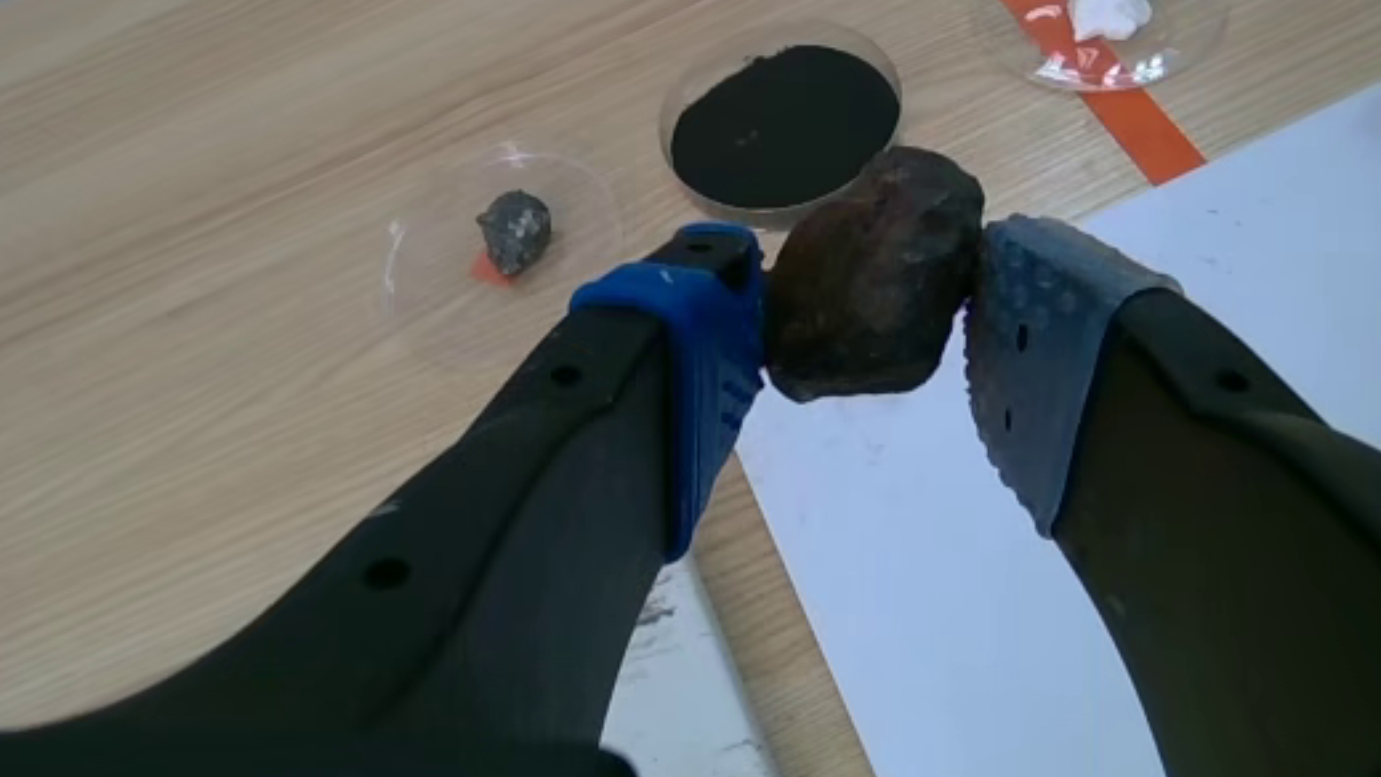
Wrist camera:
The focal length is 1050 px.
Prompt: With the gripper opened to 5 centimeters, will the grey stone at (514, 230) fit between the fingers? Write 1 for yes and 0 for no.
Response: 1

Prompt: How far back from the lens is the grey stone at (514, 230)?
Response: ~36.2 centimeters

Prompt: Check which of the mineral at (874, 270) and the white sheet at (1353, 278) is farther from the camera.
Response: the white sheet

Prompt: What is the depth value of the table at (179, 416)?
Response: ~37.0 centimeters

